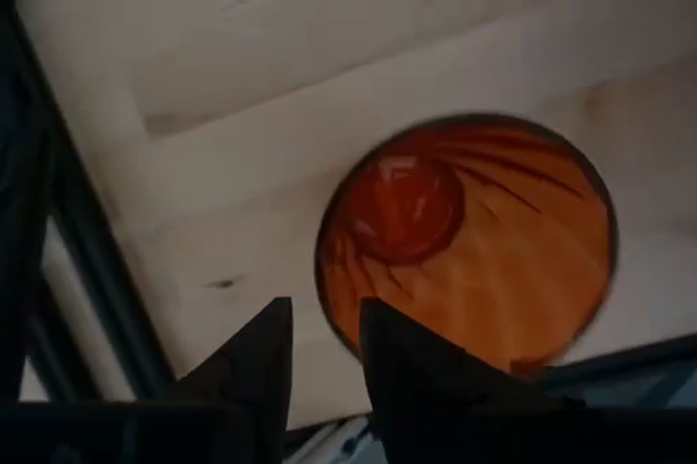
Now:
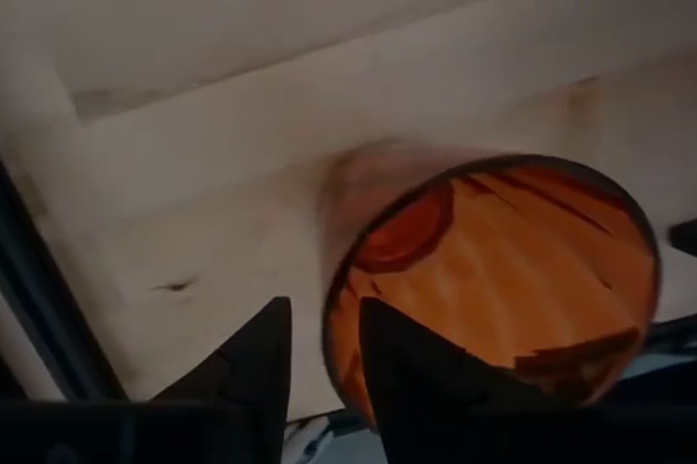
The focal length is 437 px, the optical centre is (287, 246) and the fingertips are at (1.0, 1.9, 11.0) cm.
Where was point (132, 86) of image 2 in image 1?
[192, 109]
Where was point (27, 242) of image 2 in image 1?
[104, 241]
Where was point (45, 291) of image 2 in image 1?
[116, 283]
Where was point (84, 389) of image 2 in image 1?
[145, 377]
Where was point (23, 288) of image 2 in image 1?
[99, 280]
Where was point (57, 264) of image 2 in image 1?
[126, 262]
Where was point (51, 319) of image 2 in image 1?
[121, 309]
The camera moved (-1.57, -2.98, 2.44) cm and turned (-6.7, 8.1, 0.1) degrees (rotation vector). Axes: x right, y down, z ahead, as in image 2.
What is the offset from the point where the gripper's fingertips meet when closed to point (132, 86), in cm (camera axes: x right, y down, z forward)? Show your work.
Match in image 1: (192, 109)
Lens distortion: small
Without the rotation = (192, 109) rotated by (6.7, -8.1, -0.1) degrees = (118, 43)
Parallax in y = 43 - 86 = -43 px
Pixels from centre = 43 - 246 = -203 px
Depth = (focal length * move down - pixels from centre * move ahead) / parallax = (437 * (-2.98) - (-203) * 2.44) / (-43) = (-1302.26 - (-495.32)) / (-43) = -806.94 / (-43) = 18.8 cm
Right of the camera = (x - centre x) * depth / focal length = (132 - 287) * 18.8 / 437 = -6.7 cm
Down from the camera = (y - centre y) * depth / focal length = (86 - 246) * 18.8 / 437 = -6.9 cm
From the fingertips = (right, down, depth) - fingertips = (-6.7, -6.9, 18.8) - (1.0, 1.9, 11.0) = (-7.7, -8.8, 7.8) cm
Between the fingers? no
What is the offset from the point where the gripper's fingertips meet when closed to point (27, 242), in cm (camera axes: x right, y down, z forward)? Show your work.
Match in image 1: (104, 241)
Lens distortion: small
Without the rotation = (104, 241) rotated by (6.7, -8.1, -0.1) degrees = (24, 188)
Parallax in y = 188 - 242 = -54 px
Pixels from centre = 188 - 246 = -58 px
Depth = (focal length * move down - pixels from centre * move ahead) / parallax = (437 * (-2.98) - (-58) * 2.44) / (-54) = (-1302.26 - (-141.52)) / (-54) = -1160.74 / (-54) = 21.5 cm
Right of the camera = (x - centre x) * depth / focal length = (27 - 287) * 21.5 / 437 = -12.8 cm
Down from the camera = (y - centre y) * depth / focal length = (242 - 246) * 21.5 / 437 = -0.2 cm
From the fingertips = (right, down, depth) - fingertips = (-12.8, -0.2, 21.5) - (1.0, 1.9, 11.0) = (-13.8, -2.1, 10.5) cm
Between the fingers? no
